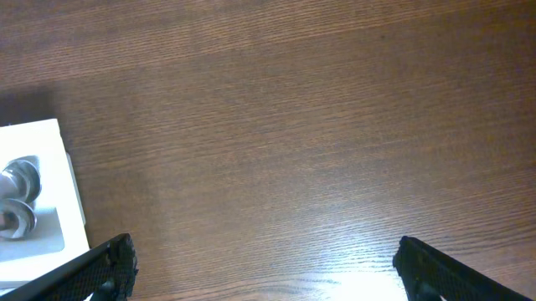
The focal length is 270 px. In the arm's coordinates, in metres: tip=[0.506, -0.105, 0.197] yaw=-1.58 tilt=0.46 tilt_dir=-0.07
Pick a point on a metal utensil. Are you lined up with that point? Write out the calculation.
Metal utensil: at (18, 216)
Spot straight below the gripper: (260, 186)
Error right in the picture ≈ -0.224 m
Error up in the picture ≈ -0.024 m
Picture right, in the arm's axes = (cos(yaw), sin(yaw)) = (cos(-1.58), sin(-1.58)) = (-0.009, -1.000)
Picture up, in the arm's axes = (-sin(yaw), cos(yaw)) = (1.000, -0.009)
Move = error right × picture right + error up × picture up = -0.224 × (-0.009, -1.000) + (-0.024) × (1.000, -0.009) = (-0.022, 0.224) m
Goal = tip + move = (0.506, -0.105) + (-0.022, 0.224) = (0.484, 0.119) m
Distance to move = √((-0.022)² + 0.224²) = 0.225 m
Lined up (within 0.02 m)? 0.225 ≥ 0.02, so no
